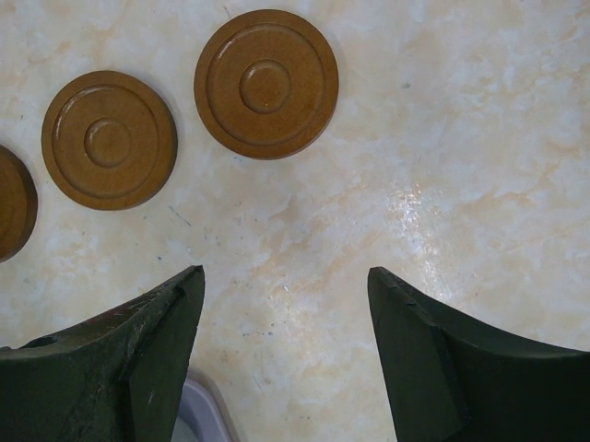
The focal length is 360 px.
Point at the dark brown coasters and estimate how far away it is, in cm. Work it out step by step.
Location: (109, 139)
Edge pixels: (109, 71), (109, 209)
Apparent size = 209 − 71 = 138 px
Real size ≈ 10.7 cm
Distance from the camera = focal length × real size / apparent size = 360 × 10.7 / 138 = 27.9 cm
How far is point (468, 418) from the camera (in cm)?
6.7
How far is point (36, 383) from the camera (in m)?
0.051
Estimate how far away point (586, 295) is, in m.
0.266
